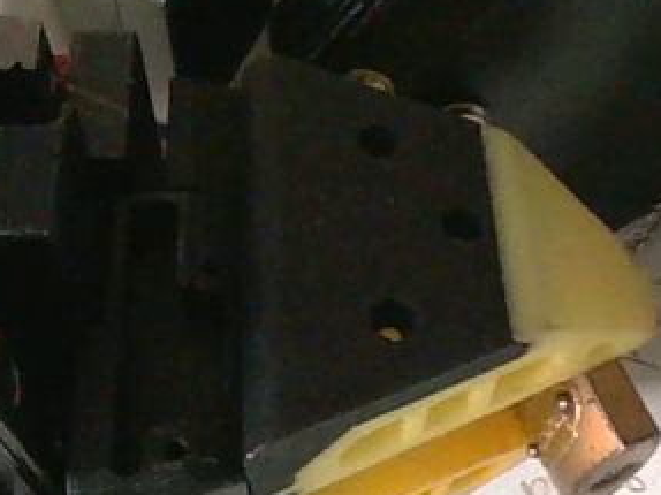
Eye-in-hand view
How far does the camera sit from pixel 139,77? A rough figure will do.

135 mm

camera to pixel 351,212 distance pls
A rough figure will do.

120 mm

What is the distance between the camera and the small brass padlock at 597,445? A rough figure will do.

132 mm

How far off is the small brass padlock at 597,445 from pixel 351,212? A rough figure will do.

53 mm

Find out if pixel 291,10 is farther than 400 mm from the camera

nope

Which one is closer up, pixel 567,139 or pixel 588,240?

pixel 588,240

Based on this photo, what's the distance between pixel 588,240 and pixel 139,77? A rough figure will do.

68 mm

